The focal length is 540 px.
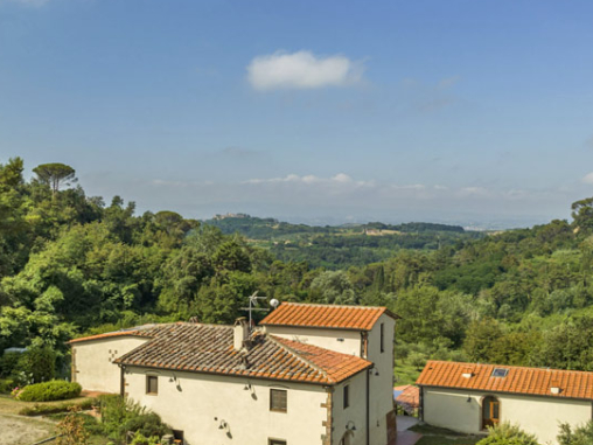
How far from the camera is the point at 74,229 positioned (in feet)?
202

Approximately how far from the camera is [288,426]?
18.6 m

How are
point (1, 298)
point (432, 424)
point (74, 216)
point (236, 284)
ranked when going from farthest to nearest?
point (74, 216)
point (236, 284)
point (1, 298)
point (432, 424)

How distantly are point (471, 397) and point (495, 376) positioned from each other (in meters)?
1.68

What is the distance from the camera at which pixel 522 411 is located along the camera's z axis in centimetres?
2584

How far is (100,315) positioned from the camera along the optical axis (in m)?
48.0

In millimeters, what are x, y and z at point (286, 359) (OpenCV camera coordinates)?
(-376, 5119, 19996)

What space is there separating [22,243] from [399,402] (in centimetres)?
3815

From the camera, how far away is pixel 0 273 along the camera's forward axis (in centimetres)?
3847

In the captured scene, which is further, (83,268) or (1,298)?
(83,268)

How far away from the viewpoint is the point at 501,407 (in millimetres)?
26354

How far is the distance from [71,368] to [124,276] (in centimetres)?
3157

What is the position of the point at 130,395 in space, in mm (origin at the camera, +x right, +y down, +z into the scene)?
(-6770, 7041, 21399)

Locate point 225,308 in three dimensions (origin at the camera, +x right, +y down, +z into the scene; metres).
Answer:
(-7.58, 9.31, 57.43)

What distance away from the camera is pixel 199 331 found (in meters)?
23.9

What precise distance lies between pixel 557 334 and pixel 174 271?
135 feet

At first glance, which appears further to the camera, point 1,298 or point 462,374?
point 1,298

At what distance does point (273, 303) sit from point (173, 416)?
6681 millimetres

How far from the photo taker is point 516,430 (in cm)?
2265

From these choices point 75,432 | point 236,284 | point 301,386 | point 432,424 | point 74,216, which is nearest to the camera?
point 75,432

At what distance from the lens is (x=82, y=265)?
5113 cm

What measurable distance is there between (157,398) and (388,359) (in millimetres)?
10747

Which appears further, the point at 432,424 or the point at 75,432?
the point at 432,424
